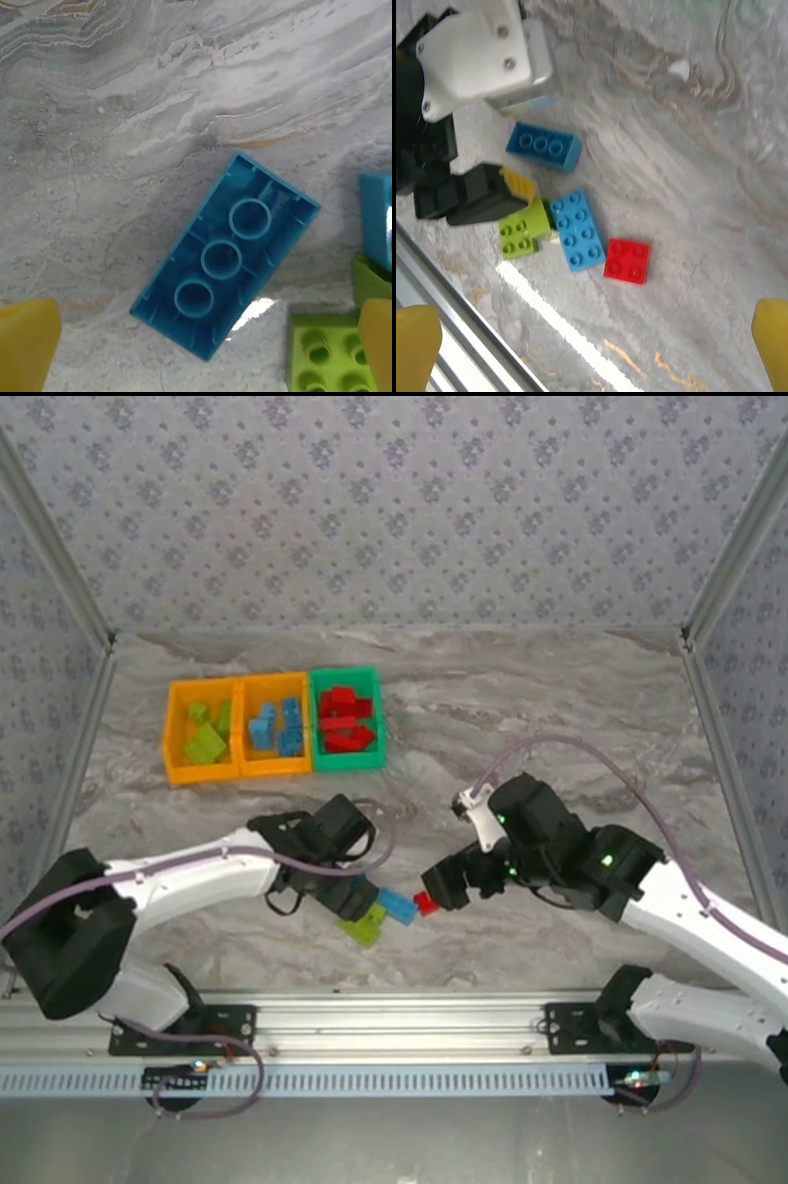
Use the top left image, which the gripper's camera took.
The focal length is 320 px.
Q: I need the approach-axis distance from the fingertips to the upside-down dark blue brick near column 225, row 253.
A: 0.021 m along the approach axis.
